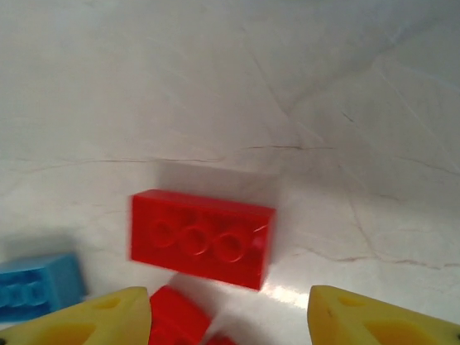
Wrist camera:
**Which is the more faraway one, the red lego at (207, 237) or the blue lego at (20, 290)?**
The blue lego is deeper.

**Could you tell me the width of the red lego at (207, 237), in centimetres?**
The red lego at (207, 237): about 3.4 cm.

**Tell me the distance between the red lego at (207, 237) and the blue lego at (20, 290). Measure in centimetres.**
Straight line: 12.0 cm.

